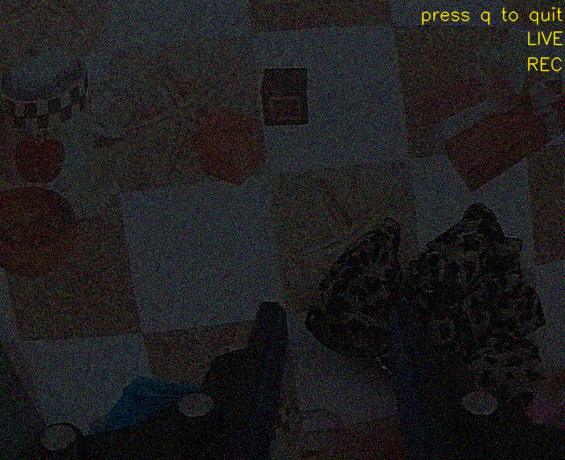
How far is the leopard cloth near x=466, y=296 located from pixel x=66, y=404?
Close to 7.8in.

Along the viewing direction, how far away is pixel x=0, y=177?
7.4in or so.

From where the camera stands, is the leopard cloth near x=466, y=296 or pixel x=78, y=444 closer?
Pixel x=78, y=444 is closest.

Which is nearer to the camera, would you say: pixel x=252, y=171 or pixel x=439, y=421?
The nearer one is pixel x=439, y=421.

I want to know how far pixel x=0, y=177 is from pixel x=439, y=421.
Best guess: 8.0in.

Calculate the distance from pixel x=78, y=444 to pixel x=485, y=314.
Estimated: 6.7in.

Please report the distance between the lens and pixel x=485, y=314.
Its depth is about 7.3in.

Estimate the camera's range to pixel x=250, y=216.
Looks like 7.9in.

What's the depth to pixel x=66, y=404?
Somewhere near 8.0in.

